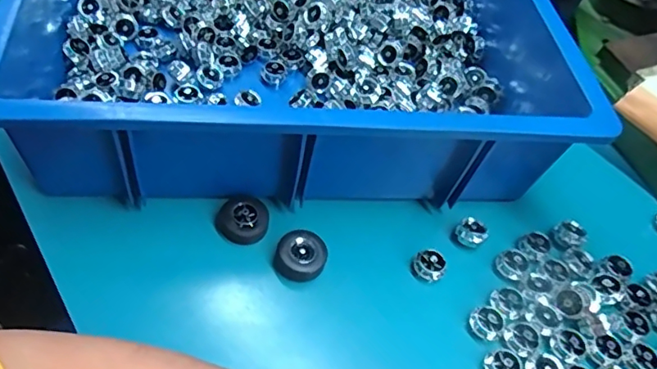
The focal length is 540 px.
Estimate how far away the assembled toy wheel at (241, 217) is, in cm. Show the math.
Endpoints: (214, 220), (269, 220)
True size ≈ 4.3 cm
Size in pixels = 269 - 214 = 55 px
Distance = focal length · true size / size in pixels = 540 · 4.3 / 55 = 42.2 cm
